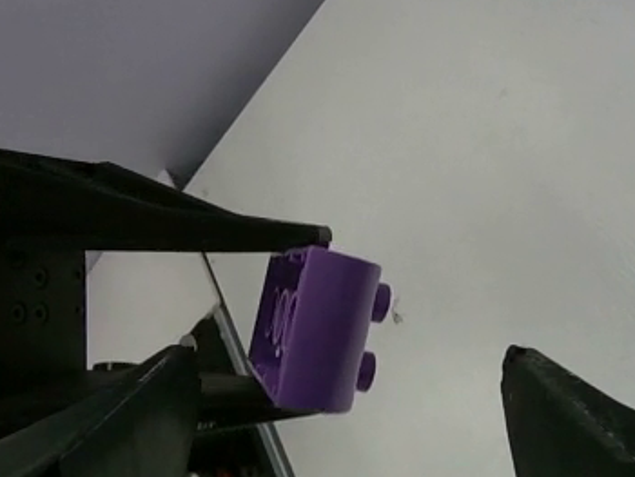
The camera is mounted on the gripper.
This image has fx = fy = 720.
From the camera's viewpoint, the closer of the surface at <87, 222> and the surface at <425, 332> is the surface at <87, 222>.
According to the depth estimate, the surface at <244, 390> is 7 in from the camera.
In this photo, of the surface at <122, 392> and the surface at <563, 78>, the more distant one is the surface at <563, 78>.
